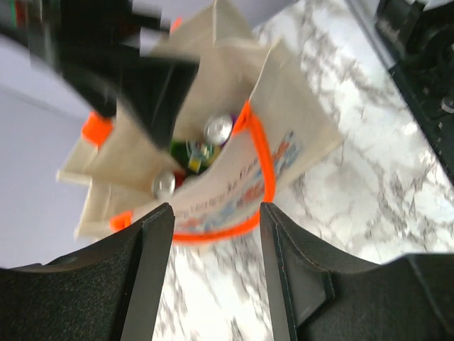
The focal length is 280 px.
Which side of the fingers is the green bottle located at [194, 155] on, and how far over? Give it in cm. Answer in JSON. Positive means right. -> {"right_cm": -4.8}
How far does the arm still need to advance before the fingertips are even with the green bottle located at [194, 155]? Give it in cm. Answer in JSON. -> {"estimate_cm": 23.7}
